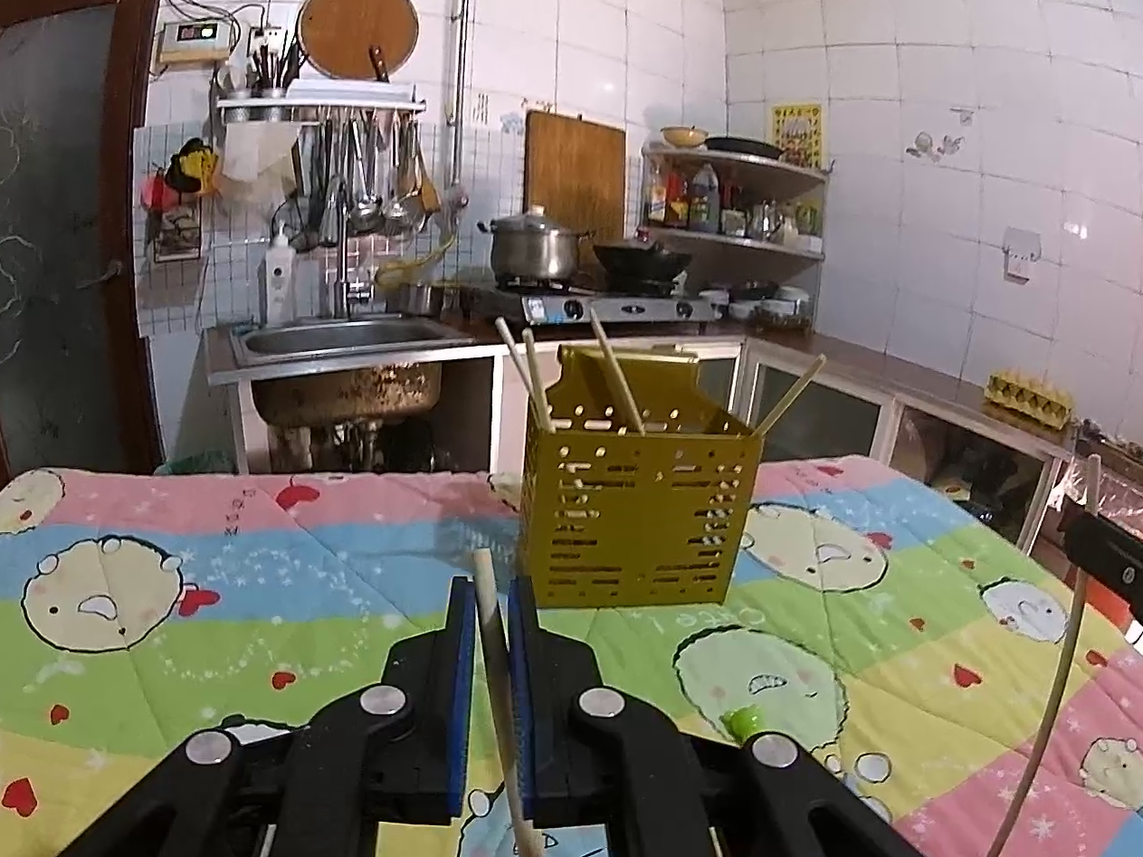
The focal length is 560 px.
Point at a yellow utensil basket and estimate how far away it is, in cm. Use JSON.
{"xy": [627, 519], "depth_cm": 35.5}
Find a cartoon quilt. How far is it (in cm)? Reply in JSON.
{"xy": [100, 617], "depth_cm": 31.1}
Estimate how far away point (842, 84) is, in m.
1.502
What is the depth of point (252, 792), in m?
0.058
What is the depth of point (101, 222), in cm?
116.1
